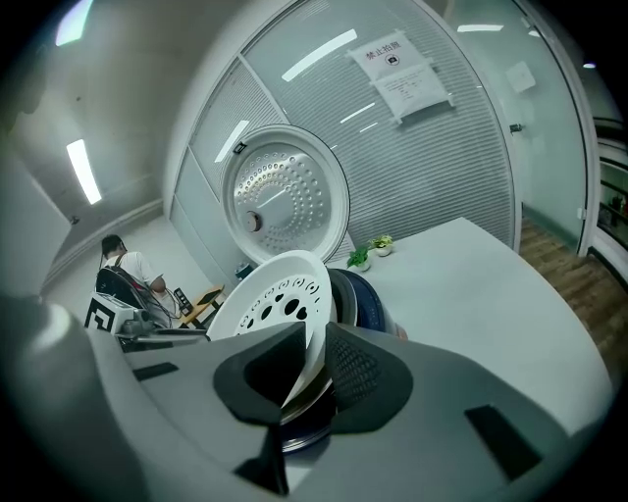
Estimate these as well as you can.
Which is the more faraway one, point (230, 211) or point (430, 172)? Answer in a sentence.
From the camera's viewpoint, the farther of point (230, 211) and point (430, 172) is point (430, 172).

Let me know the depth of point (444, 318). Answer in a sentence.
Point (444, 318) is at a depth of 21 centimetres.

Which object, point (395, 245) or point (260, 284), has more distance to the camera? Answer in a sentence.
Of the two, point (395, 245) and point (260, 284), the farther is point (395, 245).

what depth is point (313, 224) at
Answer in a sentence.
The photo places point (313, 224) at a depth of 25 centimetres.

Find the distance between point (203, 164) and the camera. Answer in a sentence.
From the lens, point (203, 164) is about 98 centimetres away.

